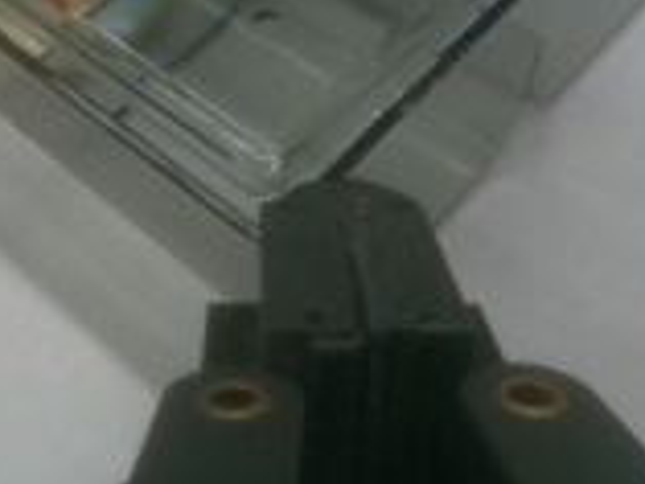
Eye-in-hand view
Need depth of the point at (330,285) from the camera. 3.2 inches
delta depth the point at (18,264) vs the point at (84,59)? 1.5 inches
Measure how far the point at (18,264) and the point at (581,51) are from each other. 4.3 inches
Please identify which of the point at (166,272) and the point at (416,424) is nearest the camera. the point at (416,424)
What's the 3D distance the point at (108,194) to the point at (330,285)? 3.2 inches
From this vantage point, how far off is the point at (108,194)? 6.0 inches
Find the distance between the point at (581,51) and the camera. 6.4 inches
